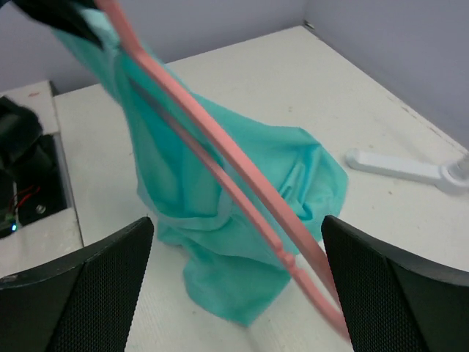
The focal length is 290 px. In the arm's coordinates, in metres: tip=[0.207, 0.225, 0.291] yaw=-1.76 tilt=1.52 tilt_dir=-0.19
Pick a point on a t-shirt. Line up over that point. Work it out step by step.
T-shirt: at (242, 282)
Spot straight below the gripper: (241, 323)
Gap right in the picture ≈ 0.001 m
Gap up in the picture ≈ 0.052 m
Picture right, in the arm's axes = (cos(yaw), sin(yaw)) = (cos(-1.76), sin(-1.76)) = (-0.188, -0.982)
Picture up, in the arm's axes = (-sin(yaw), cos(yaw)) = (0.982, -0.188)
Move = gap right × picture right + gap up × picture up = 0.001 × (-0.188, -0.982) + 0.052 × (0.982, -0.188) = (0.051, -0.011) m
New position = tip + move = (0.207, 0.225) + (0.051, -0.011) = (0.258, 0.214) m
Distance to move = √(0.051² + (-0.011)²) = 0.052 m
Lined up to begin with (within 0.02 m)? 0.052 ≥ 0.02, so no
